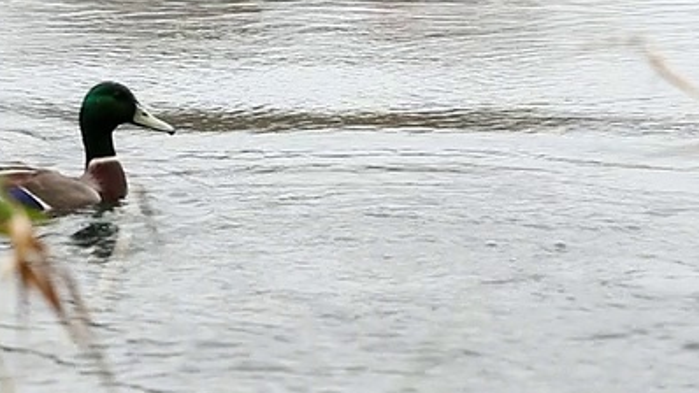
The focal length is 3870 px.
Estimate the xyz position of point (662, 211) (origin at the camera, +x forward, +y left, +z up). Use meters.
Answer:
(13.18, -1.07, -0.05)

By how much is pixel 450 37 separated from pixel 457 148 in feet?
13.3

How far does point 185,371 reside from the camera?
392 inches

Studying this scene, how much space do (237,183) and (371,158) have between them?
0.81 metres

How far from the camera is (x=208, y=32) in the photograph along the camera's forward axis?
19672mm

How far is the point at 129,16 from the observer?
20259mm

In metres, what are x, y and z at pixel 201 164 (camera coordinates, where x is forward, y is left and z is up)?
(14.87, 0.57, 0.12)

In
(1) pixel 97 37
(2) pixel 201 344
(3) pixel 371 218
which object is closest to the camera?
(2) pixel 201 344

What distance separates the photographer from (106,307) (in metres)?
11.1

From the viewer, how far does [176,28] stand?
19.8 meters

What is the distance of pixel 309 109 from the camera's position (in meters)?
16.6

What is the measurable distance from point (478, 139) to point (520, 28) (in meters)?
4.05

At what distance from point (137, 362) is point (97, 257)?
2.57 m

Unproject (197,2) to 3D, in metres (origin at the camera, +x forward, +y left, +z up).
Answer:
(20.96, 0.82, 1.05)

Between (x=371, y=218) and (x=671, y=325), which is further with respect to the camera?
(x=371, y=218)

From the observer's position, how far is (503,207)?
43.9 feet

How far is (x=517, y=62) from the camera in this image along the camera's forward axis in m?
18.1

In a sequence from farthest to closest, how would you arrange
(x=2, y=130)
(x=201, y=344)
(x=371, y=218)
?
(x=2, y=130)
(x=371, y=218)
(x=201, y=344)

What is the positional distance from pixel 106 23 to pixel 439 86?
10.1 feet

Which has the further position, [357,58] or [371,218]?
[357,58]

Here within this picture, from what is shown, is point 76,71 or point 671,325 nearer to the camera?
point 671,325

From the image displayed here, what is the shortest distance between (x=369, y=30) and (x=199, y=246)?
7.22m

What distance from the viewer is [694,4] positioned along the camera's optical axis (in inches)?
813
